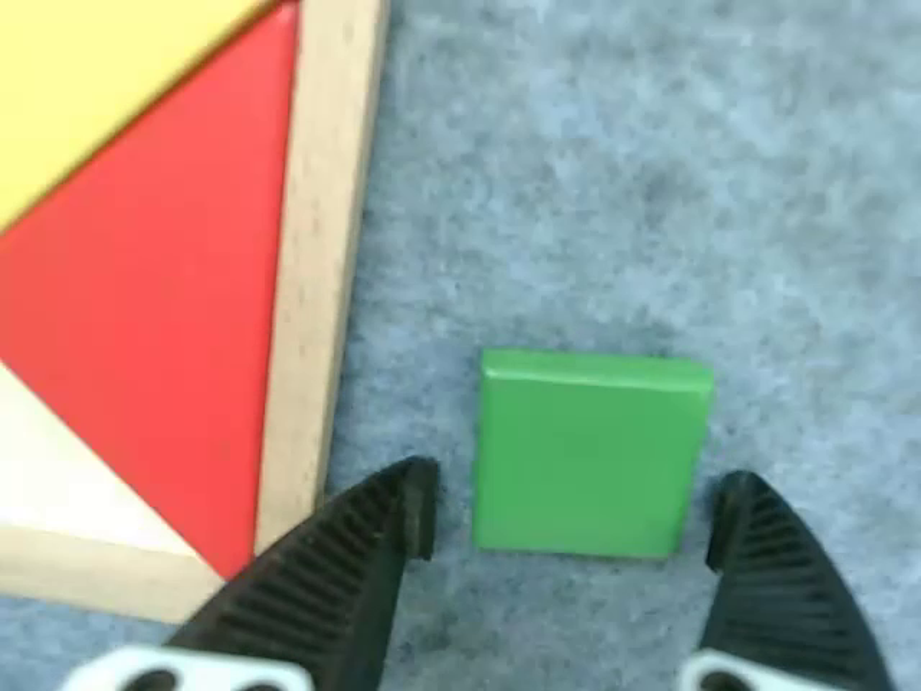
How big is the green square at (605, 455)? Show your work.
Physical size ≈ 3.4 cm
Edges: (480, 447), (695, 461)
Size in pixels = √((695 - 480)² + (461 - 447)²) = 215 px
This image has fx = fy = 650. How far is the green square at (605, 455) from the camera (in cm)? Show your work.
Distance from the camera = focal length · physical size / size in pixels = 650 · 3.4 / 215 = 10.3 cm
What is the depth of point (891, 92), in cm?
9.0
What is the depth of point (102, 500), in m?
0.118
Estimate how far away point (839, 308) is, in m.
0.102
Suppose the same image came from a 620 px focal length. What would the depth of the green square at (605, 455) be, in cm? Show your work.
Distance from the camera = focal length · physical size / size in pixels = 620 · 3.4 / 215 = 9.8 cm
